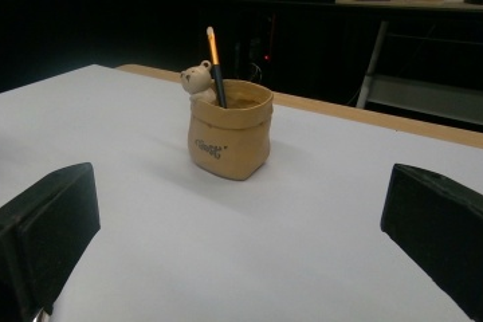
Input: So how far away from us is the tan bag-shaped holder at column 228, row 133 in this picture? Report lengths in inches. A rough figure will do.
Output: Maybe 10 in.
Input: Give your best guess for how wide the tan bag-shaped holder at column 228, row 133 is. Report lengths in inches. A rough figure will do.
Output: Best guess: 3 in.
